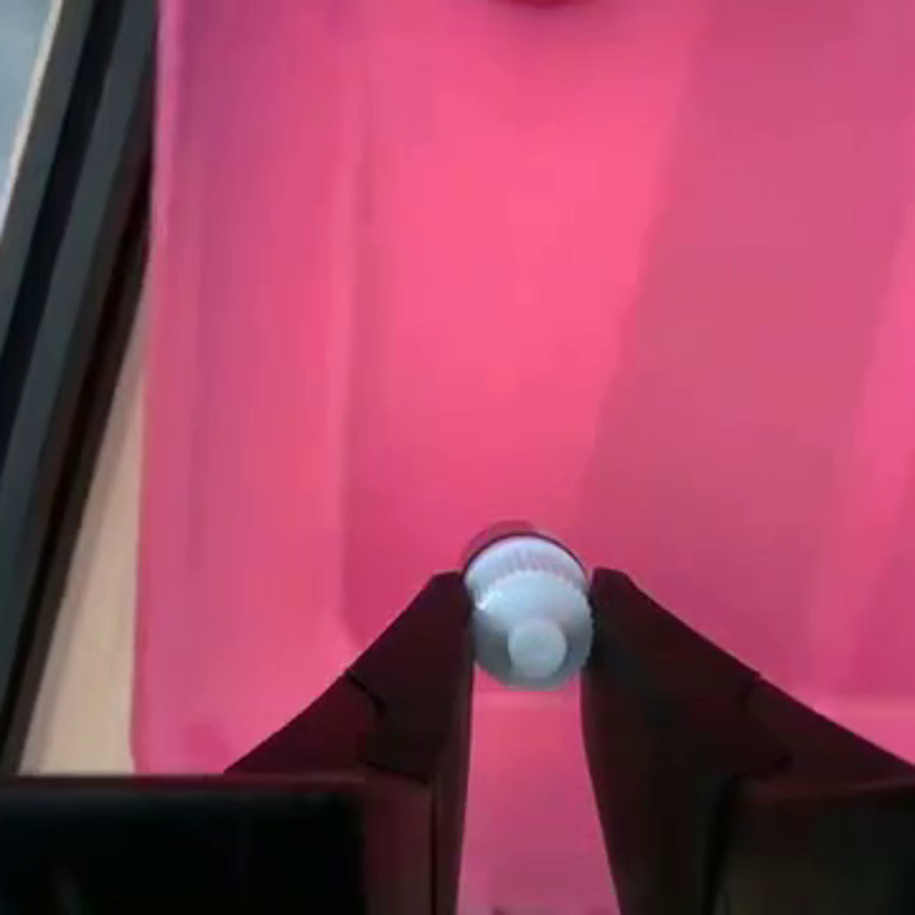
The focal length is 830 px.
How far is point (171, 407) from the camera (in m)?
0.173
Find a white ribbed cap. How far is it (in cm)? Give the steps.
Position in the image: (522, 611)
Endpoints: (521, 538), (541, 689)
Apparent span = √((541 − 521)² + (689 − 538)²) = 152 px
Real span ≈ 1.8 cm
Depth = focal length × real span / apparent span = 830 × 1.8 / 152 = 9.8 cm
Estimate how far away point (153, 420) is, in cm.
17.3
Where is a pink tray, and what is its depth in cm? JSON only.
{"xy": [906, 382], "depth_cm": 15.9}
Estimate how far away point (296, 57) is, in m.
0.175
